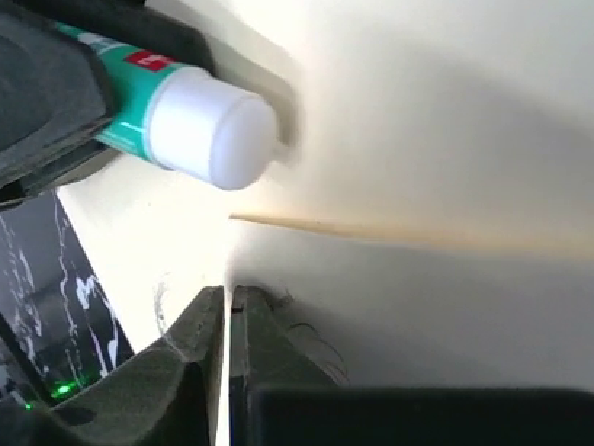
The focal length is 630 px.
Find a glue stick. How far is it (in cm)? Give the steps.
Pixel: (195, 124)
Endpoints: (140, 157), (175, 62)
Apparent span = sqrt((175 - 140)**2 + (157 - 62)**2) = 101 px
True span ~ 1.8 cm
Depth = focal length * true span / apparent span = 630 * 1.8 / 101 = 11.2 cm
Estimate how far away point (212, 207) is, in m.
0.155
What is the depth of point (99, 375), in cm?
31.2
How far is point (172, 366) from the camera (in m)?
0.093
